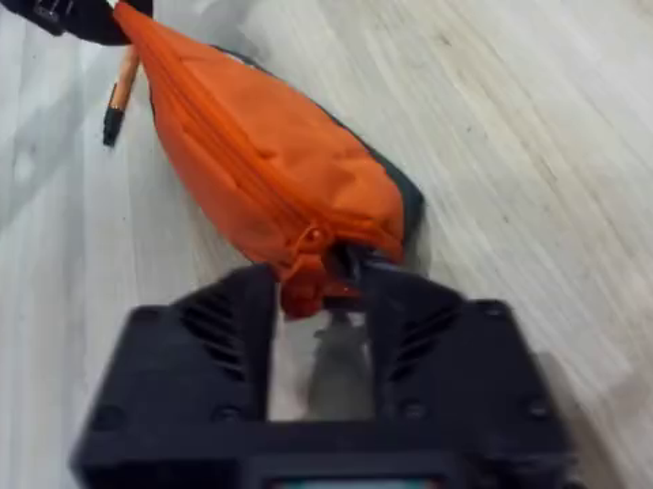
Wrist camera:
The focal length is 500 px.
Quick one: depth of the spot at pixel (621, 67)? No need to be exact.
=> 232 millimeters.
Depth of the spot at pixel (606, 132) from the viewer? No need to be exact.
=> 223 millimeters.
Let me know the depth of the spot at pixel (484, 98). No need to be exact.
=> 258 millimeters.
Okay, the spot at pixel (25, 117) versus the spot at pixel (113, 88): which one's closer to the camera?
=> The spot at pixel (113, 88).
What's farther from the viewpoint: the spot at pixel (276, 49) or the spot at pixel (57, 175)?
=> The spot at pixel (57, 175).
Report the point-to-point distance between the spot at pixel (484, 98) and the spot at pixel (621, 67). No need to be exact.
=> 61 millimeters.
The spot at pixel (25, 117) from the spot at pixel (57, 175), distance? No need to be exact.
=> 120 millimeters.
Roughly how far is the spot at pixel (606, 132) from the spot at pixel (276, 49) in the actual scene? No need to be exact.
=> 222 millimeters.
